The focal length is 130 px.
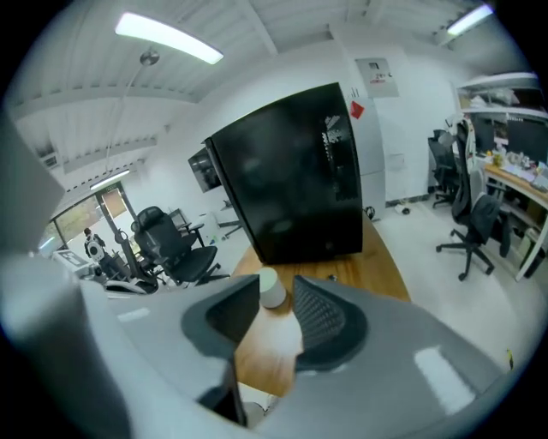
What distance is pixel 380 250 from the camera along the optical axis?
13.85 inches

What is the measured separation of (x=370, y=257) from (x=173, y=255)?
5.900 ft

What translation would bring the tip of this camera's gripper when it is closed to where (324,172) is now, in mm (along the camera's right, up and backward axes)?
(124, 152, -177)

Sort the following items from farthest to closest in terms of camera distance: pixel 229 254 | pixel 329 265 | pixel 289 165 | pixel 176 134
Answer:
pixel 176 134 → pixel 229 254 → pixel 329 265 → pixel 289 165

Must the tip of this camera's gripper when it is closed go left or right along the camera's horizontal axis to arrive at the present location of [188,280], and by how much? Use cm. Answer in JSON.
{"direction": "left", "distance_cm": 81.3}

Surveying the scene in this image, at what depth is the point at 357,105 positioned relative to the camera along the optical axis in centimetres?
93.4

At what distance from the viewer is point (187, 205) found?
10.125ft

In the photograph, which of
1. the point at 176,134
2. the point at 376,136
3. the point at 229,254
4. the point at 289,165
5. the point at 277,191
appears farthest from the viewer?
the point at 176,134

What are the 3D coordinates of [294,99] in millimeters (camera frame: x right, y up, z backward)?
(41, 249, -220)

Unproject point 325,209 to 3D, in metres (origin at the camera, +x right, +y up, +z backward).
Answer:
(0.133, 0.014, -0.326)

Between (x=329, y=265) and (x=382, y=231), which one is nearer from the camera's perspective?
(x=329, y=265)

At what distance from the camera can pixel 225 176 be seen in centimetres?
35.4

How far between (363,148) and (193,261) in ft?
7.30

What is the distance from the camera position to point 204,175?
221.6cm

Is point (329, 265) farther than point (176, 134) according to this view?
No

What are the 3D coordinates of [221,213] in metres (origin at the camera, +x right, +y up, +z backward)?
(-1.240, 0.026, -2.841)

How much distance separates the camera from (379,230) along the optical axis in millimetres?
1299

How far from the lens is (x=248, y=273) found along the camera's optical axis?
480 millimetres

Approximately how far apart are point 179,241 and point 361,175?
2318mm

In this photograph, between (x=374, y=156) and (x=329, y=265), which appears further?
(x=374, y=156)

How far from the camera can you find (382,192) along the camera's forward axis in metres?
1.29

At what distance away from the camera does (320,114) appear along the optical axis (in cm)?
22.4

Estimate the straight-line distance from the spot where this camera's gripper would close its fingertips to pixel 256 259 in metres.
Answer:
0.47

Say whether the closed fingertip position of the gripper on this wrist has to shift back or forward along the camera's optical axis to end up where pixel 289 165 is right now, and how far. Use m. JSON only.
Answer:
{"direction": "forward", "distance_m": 0.188}

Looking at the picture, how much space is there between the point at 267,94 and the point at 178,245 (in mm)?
2425

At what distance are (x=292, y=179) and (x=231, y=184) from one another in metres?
0.18

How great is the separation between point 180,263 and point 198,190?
1965 millimetres
